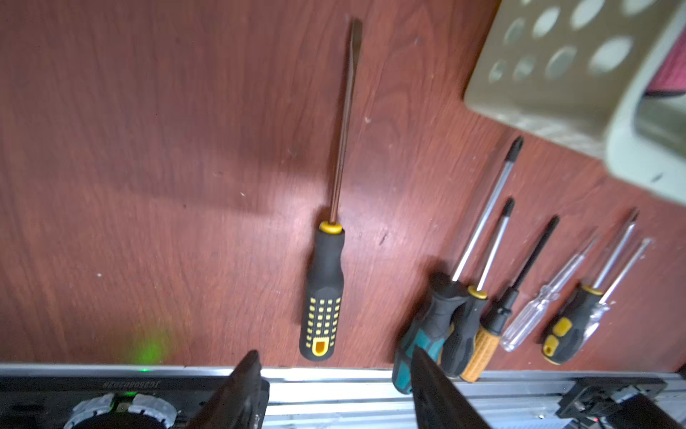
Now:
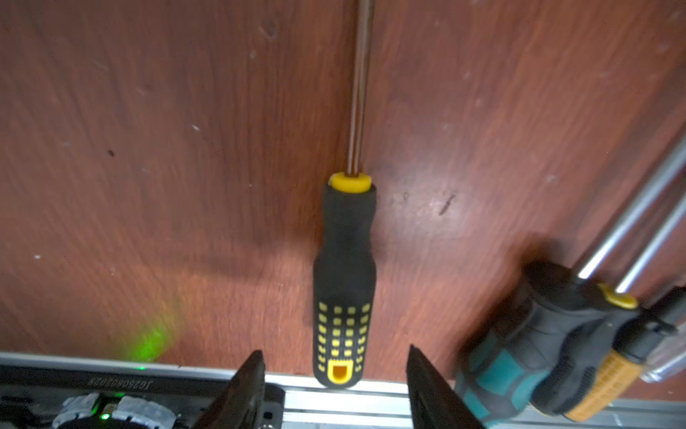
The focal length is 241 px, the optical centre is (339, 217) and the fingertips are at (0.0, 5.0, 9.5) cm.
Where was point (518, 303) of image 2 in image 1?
[427, 299]
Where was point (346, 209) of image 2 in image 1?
[329, 242]
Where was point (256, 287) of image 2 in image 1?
[261, 294]
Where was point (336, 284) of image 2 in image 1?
[321, 286]
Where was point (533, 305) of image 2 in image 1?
[432, 298]
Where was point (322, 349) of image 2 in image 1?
[310, 330]
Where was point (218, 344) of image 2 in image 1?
[223, 344]
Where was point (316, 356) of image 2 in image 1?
[305, 337]
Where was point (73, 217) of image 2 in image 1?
[141, 245]
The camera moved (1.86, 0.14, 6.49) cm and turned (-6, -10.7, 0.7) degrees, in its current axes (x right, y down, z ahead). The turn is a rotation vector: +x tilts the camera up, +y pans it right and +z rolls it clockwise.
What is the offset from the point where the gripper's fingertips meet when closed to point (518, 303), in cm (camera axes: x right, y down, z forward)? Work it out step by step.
In image 1: (427, 299)
Lens distortion: small
Without the rotation = (427, 299) rotated by (6, 10.7, -0.7) degrees = (480, 276)
Parallax in x = 480 - 518 = -38 px
Pixels from centre = 480 - 339 = 141 px
Depth = (focal length × move right - pixels from centre × move ahead) / parallax = (241 × 1.86 - 141 × 6.49) / (-38) = (448.26 - 915.09) / (-38) = -466.83 / (-38) = 12.3 cm
Right of the camera ≈ 9.2 cm
Down from the camera ≈ 4.1 cm
From the fingertips = (right, down, depth) - fingertips = (9.2, 4.1, 12.3) - (0.0, 5.0, 9.5) = (9.2, -0.9, 2.8) cm
Between the fingers? no
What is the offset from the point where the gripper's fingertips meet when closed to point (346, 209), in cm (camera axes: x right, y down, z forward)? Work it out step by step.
In image 1: (329, 242)
Lens distortion: small
Without the rotation = (329, 242) rotated by (6, 10.7, -0.7) degrees = (374, 217)
Parallax in x = 374 - 346 = 28 px
Pixels from centre = 374 - 339 = 35 px
Depth = (focal length × move right - pixels from centre × move ahead) / parallax = (241 × 1.86 - 35 × 6.49) / 28 = (448.26 - 227.15) / 28 = 221.11 / 28 = 7.9 cm
Right of the camera = (x - centre x) × depth / focal length = (346 - 339) × 7.9 / 241 = 0.2 cm
Down from the camera = (y - centre y) × depth / focal length = (209 - 217) × 7.9 / 241 = -0.3 cm
From the fingertips = (right, down, depth) - fingertips = (0.2, -0.3, 7.9) - (0.0, 5.0, 9.5) = (0.2, -5.3, -1.6) cm
Between the fingers? no
